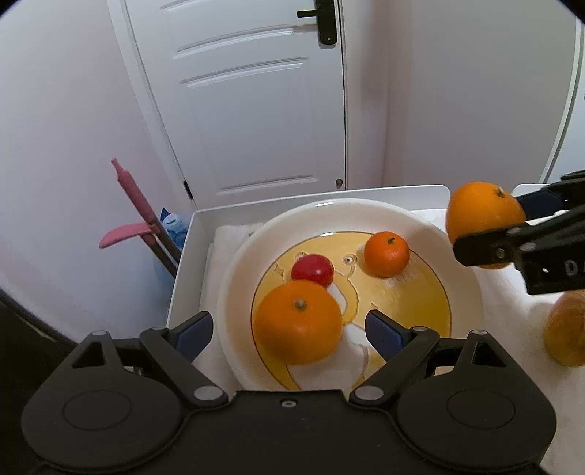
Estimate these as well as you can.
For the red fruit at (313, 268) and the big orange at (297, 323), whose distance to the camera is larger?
The red fruit

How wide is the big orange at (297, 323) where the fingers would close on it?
0.053 m

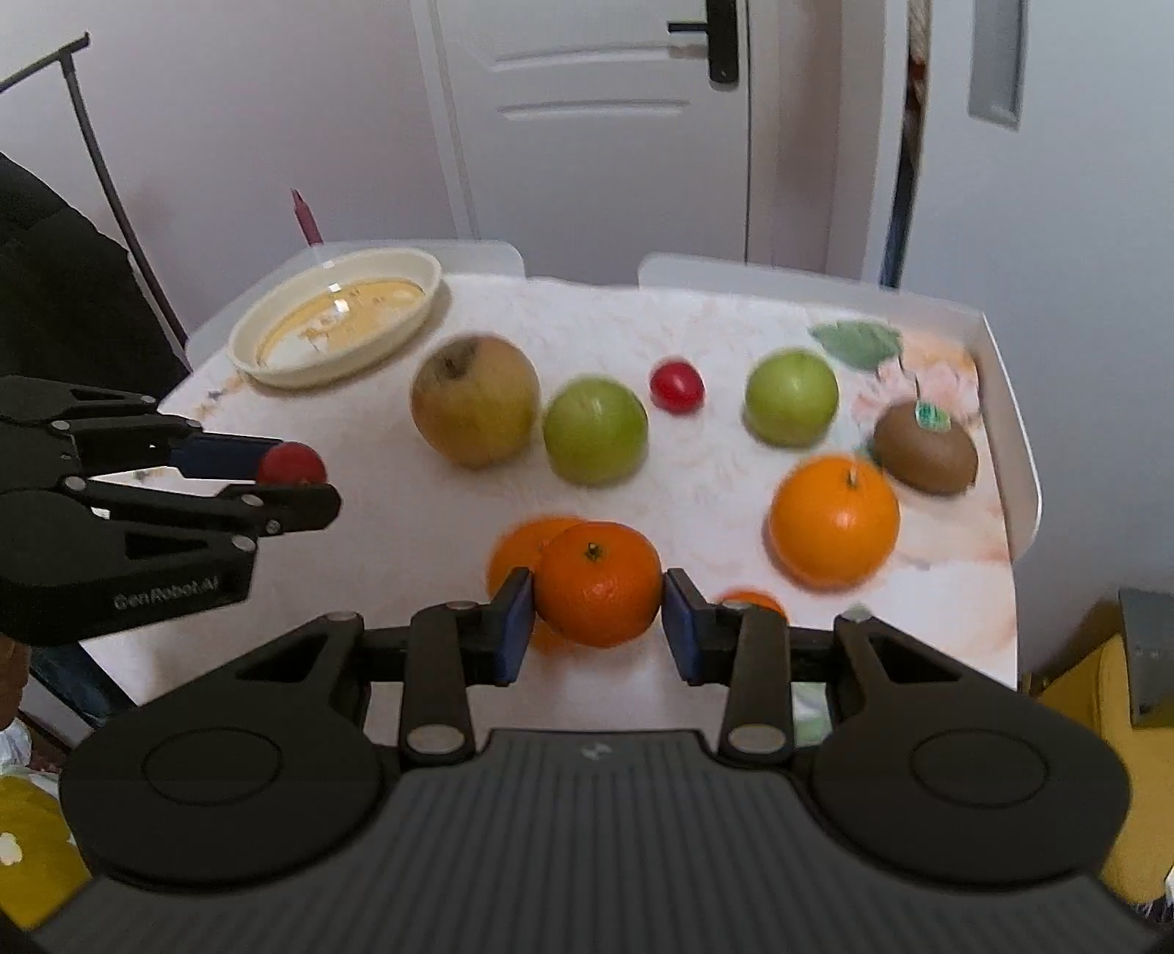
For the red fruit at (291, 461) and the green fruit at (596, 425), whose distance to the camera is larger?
The green fruit

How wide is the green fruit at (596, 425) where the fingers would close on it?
0.052 m

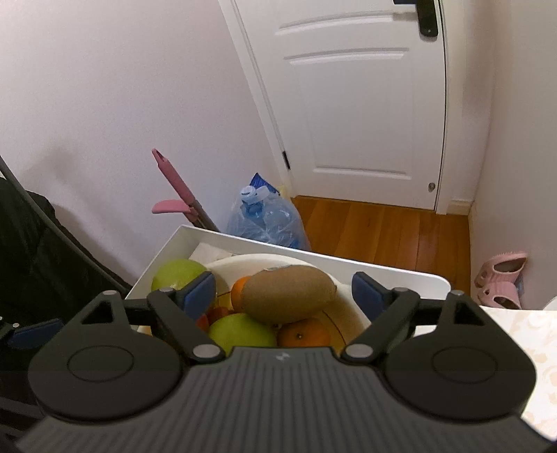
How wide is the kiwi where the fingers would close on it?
0.037 m

